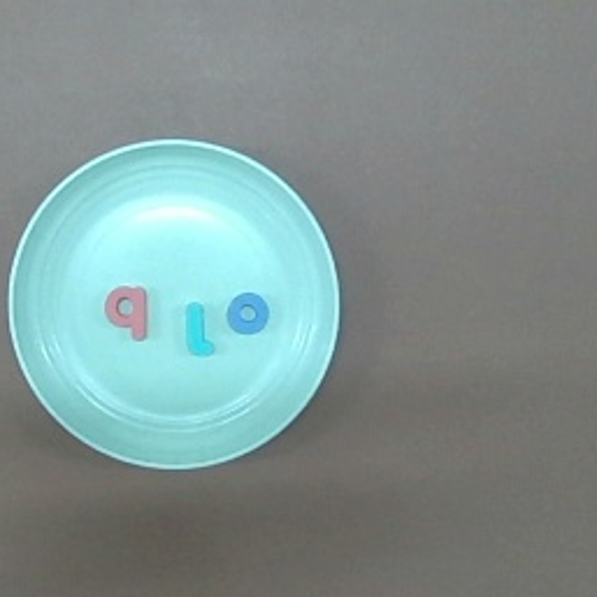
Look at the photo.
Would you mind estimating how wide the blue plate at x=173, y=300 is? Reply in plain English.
The real-world width of the blue plate at x=173, y=300 is close to 0.195 m.
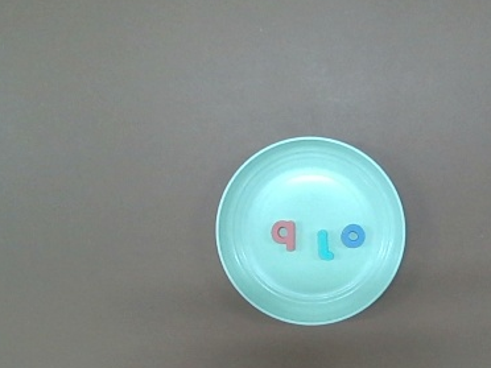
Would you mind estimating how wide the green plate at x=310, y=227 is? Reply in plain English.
The real-world width of the green plate at x=310, y=227 is close to 0.195 m.
